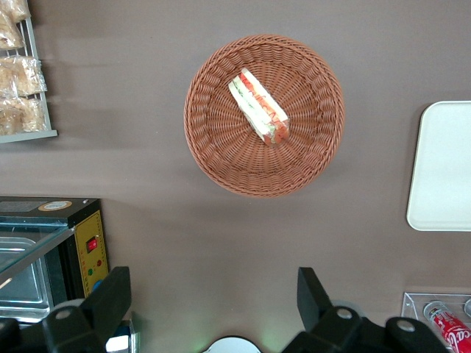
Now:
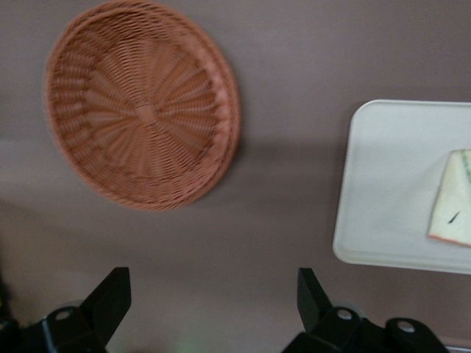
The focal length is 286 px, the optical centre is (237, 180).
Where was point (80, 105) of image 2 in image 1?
[205, 117]
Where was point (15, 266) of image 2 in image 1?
[125, 259]
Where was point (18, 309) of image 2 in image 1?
hidden
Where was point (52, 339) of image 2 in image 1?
on the gripper
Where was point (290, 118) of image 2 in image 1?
[373, 118]
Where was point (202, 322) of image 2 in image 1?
[293, 296]
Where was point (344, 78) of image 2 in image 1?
[415, 86]
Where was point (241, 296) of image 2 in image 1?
[328, 269]
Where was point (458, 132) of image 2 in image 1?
out of view
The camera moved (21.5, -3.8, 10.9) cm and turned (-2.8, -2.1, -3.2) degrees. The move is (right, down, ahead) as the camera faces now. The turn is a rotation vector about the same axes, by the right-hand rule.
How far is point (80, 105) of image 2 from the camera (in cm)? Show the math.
In image 1: (205, 117)
Lens distortion: small
Corrected for the turn = (205, 117) rotated by (2.8, 2.1, 3.2) degrees = (219, 101)
Parallax in x = 219 - 80 = 139 px
Pixels from centre = 219 - 237 = -18 px
Depth = (focal length × move right - pixels from centre × move ahead) / parallax = (286 × 21.5 - (-18) × 10.9) / 139 = (6149 - (-196.2)) / 139 = 6345.2 / 139 = 45.6 cm
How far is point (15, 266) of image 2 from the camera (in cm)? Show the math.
In image 1: (125, 259)
Lens distortion: small
Corrected for the turn = (125, 259) rotated by (2.8, 2.1, 3.2) degrees = (134, 237)
Parallax in x = 134 - 15 = 119 px
Pixels from centre = 134 - 237 = -103 px
Depth = (focal length × move right - pixels from centre × move ahead) / parallax = (286 × 21.5 - (-103) × 10.9) / 119 = (6149 - (-1122.7)) / 119 = 7271.7 / 119 = 61.1 cm
